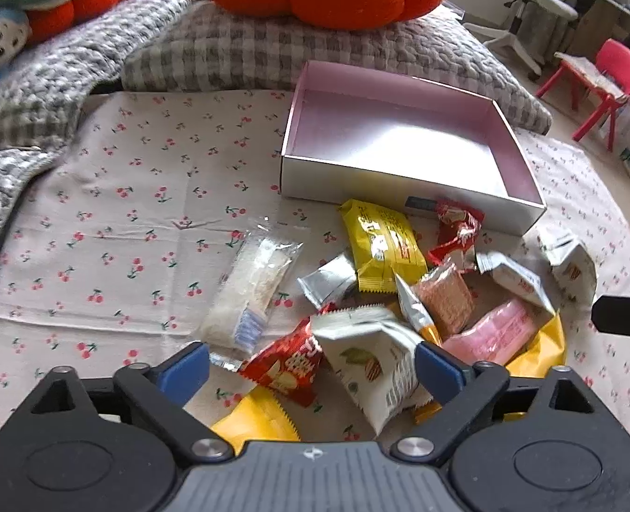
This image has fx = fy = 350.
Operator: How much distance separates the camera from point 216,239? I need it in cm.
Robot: 27.8 centimetres
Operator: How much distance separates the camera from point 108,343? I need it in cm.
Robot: 21.9 centimetres
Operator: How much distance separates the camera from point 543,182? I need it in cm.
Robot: 37.7 centimetres
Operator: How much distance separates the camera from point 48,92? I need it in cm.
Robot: 29.9 centimetres
